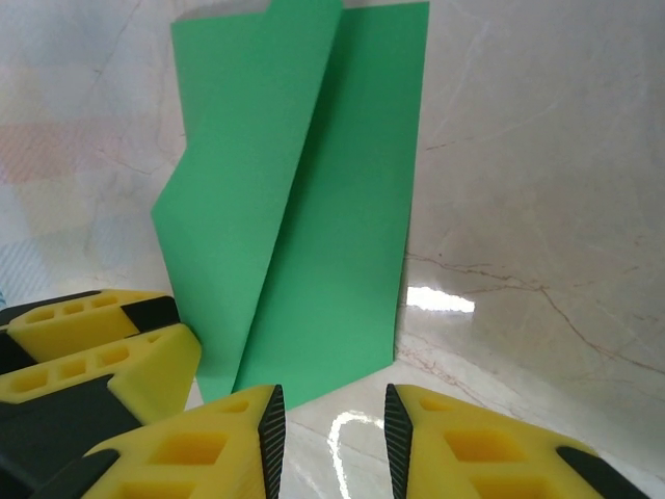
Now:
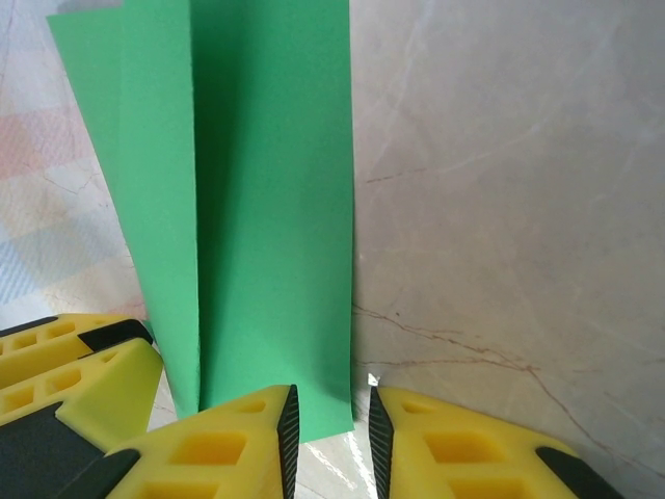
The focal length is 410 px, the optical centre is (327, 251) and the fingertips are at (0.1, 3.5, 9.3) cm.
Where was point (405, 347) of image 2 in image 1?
[443, 283]
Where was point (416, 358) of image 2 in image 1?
[451, 291]
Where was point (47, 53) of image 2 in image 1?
[154, 53]
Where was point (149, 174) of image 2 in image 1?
[244, 145]
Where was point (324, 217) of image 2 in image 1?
[389, 178]
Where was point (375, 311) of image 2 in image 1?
[421, 255]
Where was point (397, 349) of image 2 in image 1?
[436, 286]
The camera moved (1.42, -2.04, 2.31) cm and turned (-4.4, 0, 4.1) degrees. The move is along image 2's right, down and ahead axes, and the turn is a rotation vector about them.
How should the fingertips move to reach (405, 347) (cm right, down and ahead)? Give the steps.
In image 1: (443, 283)
Lens distortion: small
With the camera's turn undone = (443, 283) rotated by (4.4, 0, -4.1) degrees = (444, 243)
Shift in y = 243 - 347 = -104 px
Pixels from centre = 243 - 251 = -8 px
Depth = (focal length × move down - pixels from centre × move ahead) / shift = (410 × (-2.04) - (-8) × 2.31) / (-104) = (-836.4 - (-18.48)) / (-104) = -817.92 / (-104) = 7.9 cm
Right of the camera = (x - centre x) × depth / focal length = (405 - 327) × 7.9 / 410 = 1.5 cm
Down from the camera = (y - centre y) × depth / focal length = (347 - 251) × 7.9 / 410 = 1.8 cm
From the fingertips = (right, down, depth) - fingertips = (1.5, 1.8, 7.9) - (0.1, 3.5, 9.3) = (1.4, -1.7, -1.4) cm
Between the fingers? no
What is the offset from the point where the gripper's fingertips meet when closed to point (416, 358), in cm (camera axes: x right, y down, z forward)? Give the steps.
In image 1: (451, 291)
Lens distortion: small
With the camera's turn undone = (451, 291) rotated by (4.4, 0, -4.1) degrees = (452, 250)
Shift in y = 250 - 358 = -108 px
Pixels from centre = 250 - 251 = -1 px
Depth = (focal length × move down - pixels from centre × move ahead) / shift = (410 × (-2.04) - (-1) × 2.31) / (-108) = (-836.4 - (-2.31)) / (-108) = -834.09 / (-108) = 7.7 cm
Right of the camera = (x - centre x) × depth / focal length = (416 - 327) × 7.7 / 410 = 1.7 cm
Down from the camera = (y - centre y) × depth / focal length = (358 - 251) × 7.7 / 410 = 2.0 cm
From the fingertips = (right, down, depth) - fingertips = (1.7, 2.0, 7.7) - (0.1, 3.5, 9.3) = (1.6, -1.5, -1.6) cm
Between the fingers? no
